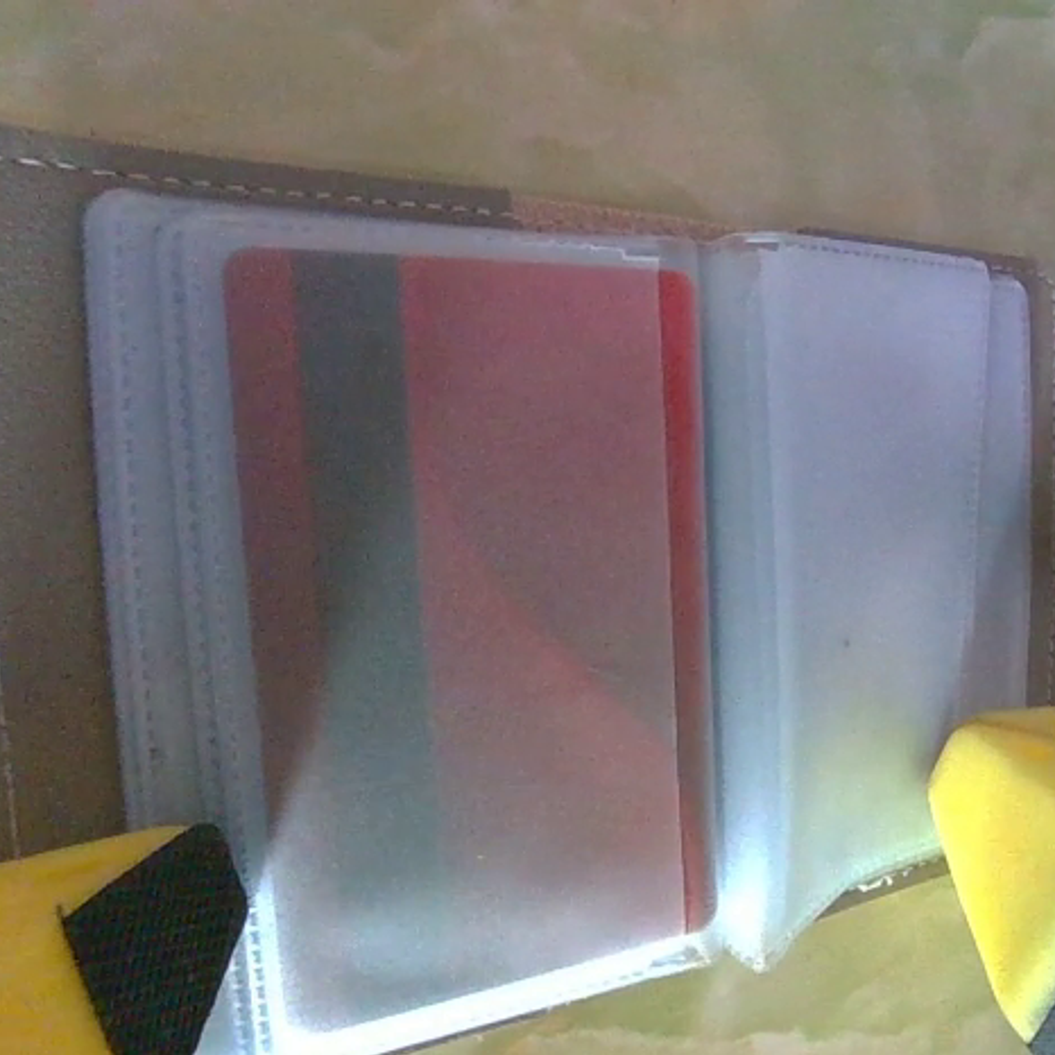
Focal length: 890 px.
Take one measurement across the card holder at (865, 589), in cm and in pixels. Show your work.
True size ≈ 10.4 cm
Edges: (459, 1034), (569, 206)
Size in pixels = √((569 - 459)² + (1034 - 206)²) = 835 px
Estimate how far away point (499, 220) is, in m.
0.11
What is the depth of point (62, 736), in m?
0.09
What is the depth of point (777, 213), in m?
0.13
